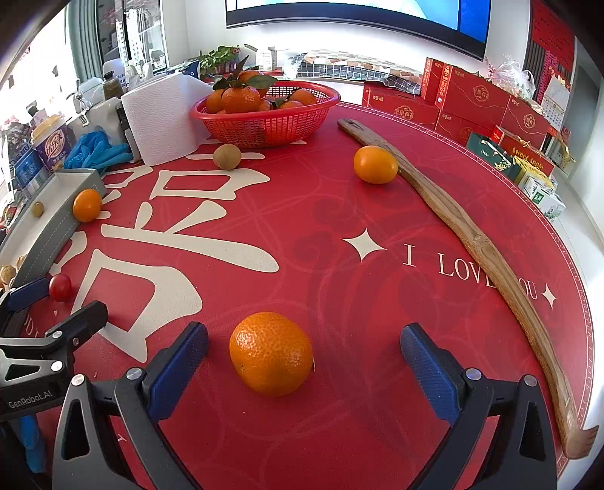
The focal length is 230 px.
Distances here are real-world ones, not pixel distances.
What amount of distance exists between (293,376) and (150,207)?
188 millimetres

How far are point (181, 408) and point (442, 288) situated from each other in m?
0.166

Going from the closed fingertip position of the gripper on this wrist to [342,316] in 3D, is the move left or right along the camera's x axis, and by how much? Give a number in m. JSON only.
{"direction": "right", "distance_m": 0.019}

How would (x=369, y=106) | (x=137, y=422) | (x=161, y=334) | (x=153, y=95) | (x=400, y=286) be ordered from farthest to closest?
(x=369, y=106), (x=153, y=95), (x=400, y=286), (x=161, y=334), (x=137, y=422)

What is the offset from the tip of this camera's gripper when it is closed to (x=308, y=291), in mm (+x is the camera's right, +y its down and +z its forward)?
(1, -18, -1)

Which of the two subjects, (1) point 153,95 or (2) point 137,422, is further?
(1) point 153,95

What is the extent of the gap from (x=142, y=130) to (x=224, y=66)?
1872mm

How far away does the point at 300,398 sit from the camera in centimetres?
9.4

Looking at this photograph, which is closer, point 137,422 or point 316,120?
point 137,422

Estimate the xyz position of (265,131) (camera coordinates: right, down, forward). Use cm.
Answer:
(-3.6, -11.8, 19.4)

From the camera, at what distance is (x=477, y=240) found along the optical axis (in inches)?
5.63

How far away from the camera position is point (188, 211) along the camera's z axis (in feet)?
0.552

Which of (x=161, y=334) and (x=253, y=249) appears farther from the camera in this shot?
(x=253, y=249)

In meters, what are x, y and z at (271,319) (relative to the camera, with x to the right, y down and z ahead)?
(-0.013, 0.025, 0.090)

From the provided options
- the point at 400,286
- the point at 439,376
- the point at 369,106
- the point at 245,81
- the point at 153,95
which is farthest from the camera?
the point at 369,106

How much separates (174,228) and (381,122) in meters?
0.309

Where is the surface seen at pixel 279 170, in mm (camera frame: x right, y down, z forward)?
(-23, -79, 200)

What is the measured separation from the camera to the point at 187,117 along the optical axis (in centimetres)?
19.9

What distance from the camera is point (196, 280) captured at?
0.132m

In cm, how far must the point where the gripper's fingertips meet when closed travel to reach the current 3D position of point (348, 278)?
3.5

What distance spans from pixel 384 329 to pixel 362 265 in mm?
42

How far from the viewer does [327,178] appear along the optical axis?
0.193 meters

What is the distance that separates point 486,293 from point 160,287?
22.0 cm

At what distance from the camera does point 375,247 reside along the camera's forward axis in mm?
148

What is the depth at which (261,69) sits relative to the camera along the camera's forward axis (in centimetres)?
126.6

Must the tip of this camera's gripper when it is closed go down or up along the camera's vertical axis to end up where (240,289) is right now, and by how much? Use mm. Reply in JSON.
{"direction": "up", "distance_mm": 18}

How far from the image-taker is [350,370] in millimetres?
102
